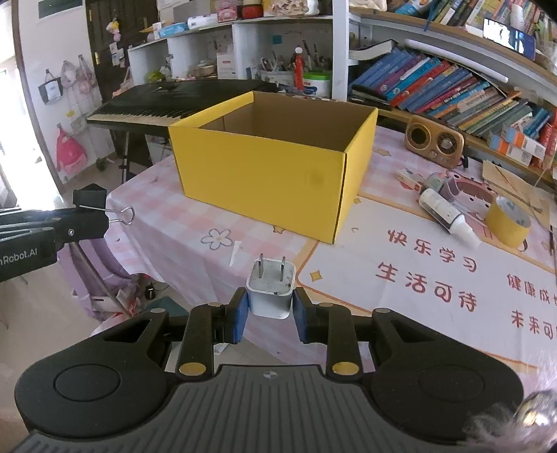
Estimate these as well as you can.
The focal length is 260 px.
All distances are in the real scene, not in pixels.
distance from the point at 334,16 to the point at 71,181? 2569 millimeters
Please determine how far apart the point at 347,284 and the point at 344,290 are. 9 millimeters
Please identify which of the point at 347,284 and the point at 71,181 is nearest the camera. the point at 347,284
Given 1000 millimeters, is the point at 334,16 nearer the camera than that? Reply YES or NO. YES
